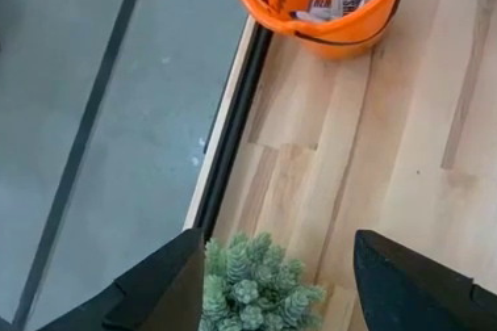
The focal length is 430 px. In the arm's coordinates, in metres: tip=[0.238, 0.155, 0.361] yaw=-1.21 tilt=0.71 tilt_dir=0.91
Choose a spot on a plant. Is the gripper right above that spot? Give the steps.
Plant: at (251, 314)
Going straight down, the gripper lands at: (401, 269)
Gap right in the image ≈ -0.110 m
Gap up in the image ≈ -0.037 m
Image right, in the arm's axes = (cos(yaw), sin(yaw)) = (cos(-1.21), sin(-1.21)) = (0.353, -0.936)
Image up, in the arm's axes = (-sin(yaw), cos(yaw)) = (0.936, 0.353)
Move = gap right × image right + gap up × image up = -0.110 × (0.353, -0.936) + (-0.037) × (0.936, 0.353) = (-0.073, 0.090) m
New position = tip + move = (0.238, 0.155) + (-0.073, 0.090) = (0.165, 0.245) m
Distance to move = √((-0.073)² + 0.090²) = 0.116 m
Lined up (within 0.02 m)? 0.116 ≥ 0.02, so no
